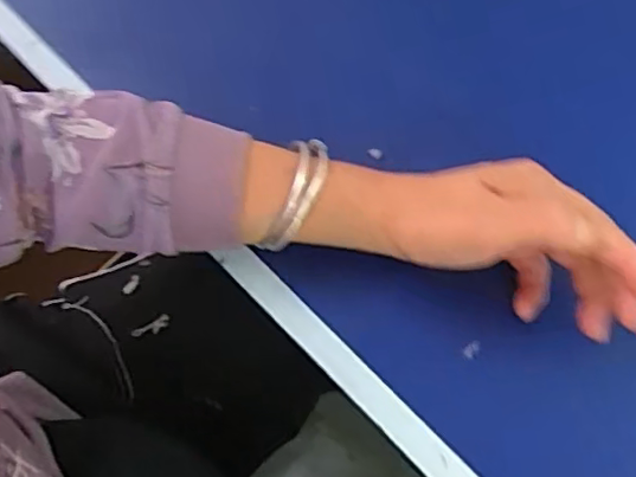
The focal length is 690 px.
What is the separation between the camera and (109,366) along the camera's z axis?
1.622 feet

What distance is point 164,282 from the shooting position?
1.715ft

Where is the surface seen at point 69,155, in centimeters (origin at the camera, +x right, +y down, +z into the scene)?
(-13.3, -4.5, 37.1)

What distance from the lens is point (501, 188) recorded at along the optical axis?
13.33 inches

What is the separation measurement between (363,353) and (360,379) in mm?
18

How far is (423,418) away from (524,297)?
8.8cm

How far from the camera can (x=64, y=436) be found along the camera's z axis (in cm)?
43.7

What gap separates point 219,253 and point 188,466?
133 millimetres

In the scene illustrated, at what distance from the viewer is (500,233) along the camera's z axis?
334 millimetres

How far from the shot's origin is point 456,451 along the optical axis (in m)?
0.387

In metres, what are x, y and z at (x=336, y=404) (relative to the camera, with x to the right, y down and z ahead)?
(0.025, 0.211, 0.899)

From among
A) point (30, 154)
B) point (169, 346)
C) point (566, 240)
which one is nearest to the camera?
point (566, 240)

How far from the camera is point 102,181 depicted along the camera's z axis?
14.62 inches

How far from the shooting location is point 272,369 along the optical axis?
527 millimetres

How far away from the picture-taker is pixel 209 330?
1.679ft

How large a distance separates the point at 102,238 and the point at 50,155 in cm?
5.4

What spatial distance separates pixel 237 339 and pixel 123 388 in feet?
0.277

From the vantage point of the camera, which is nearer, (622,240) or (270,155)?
(622,240)

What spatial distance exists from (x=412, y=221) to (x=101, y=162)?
17.0 cm

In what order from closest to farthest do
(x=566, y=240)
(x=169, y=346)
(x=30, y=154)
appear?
(x=566, y=240), (x=30, y=154), (x=169, y=346)

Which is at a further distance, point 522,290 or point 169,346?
point 169,346

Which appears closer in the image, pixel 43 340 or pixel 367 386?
pixel 367 386

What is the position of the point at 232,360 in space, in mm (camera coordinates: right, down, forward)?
(-63, 90, 523)
